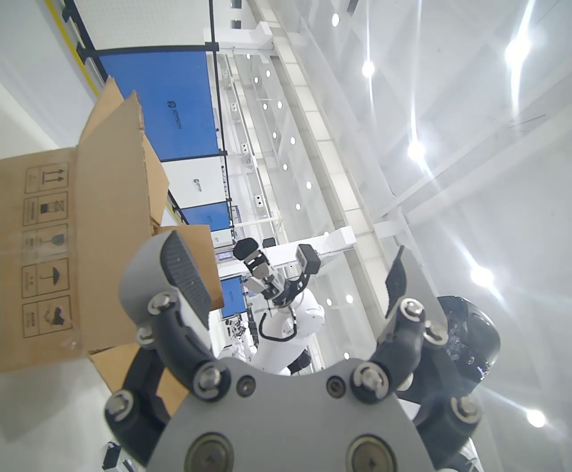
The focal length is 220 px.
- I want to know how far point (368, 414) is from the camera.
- 53 mm
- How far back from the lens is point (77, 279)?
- 203 mm
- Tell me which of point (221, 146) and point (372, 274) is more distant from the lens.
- point (372, 274)
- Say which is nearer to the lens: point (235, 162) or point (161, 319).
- point (161, 319)
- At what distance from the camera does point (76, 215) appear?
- 218 mm
